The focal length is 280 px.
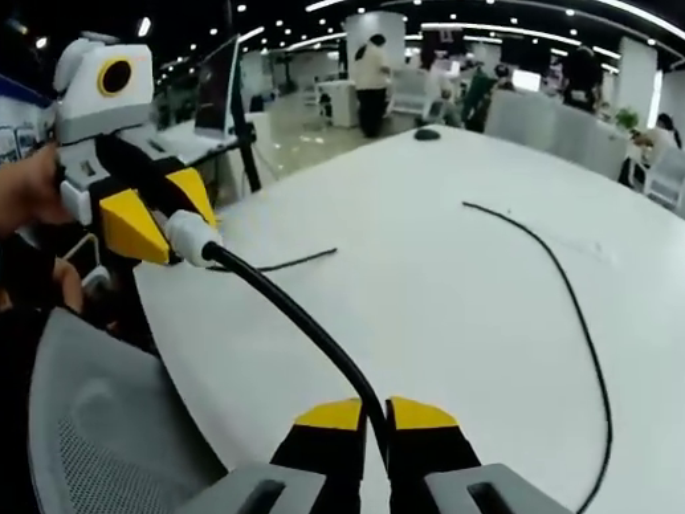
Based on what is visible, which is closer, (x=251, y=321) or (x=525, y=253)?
(x=251, y=321)

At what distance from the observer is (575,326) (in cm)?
26.0

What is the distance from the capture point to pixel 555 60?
78.07 inches

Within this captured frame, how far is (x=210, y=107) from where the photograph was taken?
58.5cm

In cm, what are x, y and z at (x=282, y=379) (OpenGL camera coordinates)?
(-6.5, -12.8, -27.2)

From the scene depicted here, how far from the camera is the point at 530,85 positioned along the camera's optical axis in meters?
2.431

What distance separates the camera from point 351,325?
1.052 feet

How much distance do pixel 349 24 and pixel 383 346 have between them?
647.3cm

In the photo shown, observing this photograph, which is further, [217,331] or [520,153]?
[520,153]

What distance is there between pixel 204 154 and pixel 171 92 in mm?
5390

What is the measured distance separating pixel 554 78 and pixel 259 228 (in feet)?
12.442

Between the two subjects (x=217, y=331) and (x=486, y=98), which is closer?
(x=217, y=331)

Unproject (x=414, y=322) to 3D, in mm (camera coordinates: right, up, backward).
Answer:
(83, -76, -313)

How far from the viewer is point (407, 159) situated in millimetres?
734

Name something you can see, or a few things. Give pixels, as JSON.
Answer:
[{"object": "grey mesh chair seat", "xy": [104, 452]}]

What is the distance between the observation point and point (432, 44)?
2.678 m

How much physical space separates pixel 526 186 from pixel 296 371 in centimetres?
65.6

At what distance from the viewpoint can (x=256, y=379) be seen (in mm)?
274
